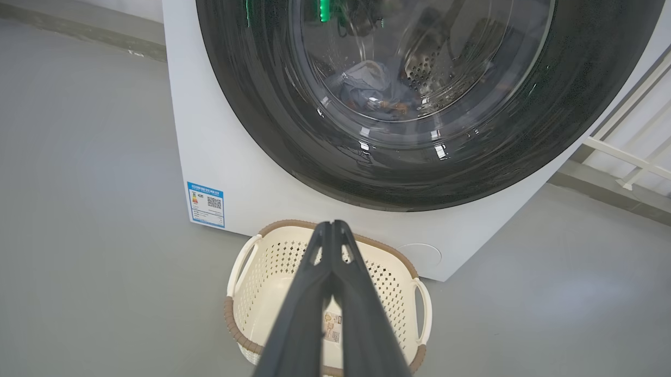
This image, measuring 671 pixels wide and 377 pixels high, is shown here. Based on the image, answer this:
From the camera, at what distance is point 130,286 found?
43.0 cm

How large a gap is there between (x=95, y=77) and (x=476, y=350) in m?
1.16

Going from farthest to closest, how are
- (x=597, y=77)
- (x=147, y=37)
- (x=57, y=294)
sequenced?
(x=147, y=37)
(x=57, y=294)
(x=597, y=77)

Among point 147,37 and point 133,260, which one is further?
point 147,37

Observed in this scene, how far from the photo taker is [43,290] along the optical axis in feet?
1.25

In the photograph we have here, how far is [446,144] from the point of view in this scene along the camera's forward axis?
37.5cm

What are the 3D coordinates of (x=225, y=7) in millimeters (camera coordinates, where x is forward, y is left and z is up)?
(266, 115, 187)

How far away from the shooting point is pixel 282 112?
0.33 m

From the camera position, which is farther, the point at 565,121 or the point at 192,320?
the point at 192,320

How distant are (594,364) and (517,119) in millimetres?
633

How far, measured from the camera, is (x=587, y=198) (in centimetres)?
116.3

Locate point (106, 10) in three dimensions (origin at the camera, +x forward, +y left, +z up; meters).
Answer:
(0.870, 0.802, 0.625)

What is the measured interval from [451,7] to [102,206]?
667mm

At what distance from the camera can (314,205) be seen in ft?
1.53

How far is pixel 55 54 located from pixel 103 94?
0.812 feet

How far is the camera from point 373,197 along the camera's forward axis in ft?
1.28

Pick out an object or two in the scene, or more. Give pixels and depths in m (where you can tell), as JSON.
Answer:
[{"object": "basket", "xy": [248, 296]}, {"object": "door", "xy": [248, 101], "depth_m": 0.321}]

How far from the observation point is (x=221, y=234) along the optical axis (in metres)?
0.55
